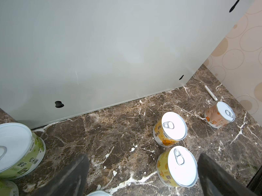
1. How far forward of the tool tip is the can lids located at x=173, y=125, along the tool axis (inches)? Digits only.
6.6
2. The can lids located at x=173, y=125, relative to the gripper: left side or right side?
right
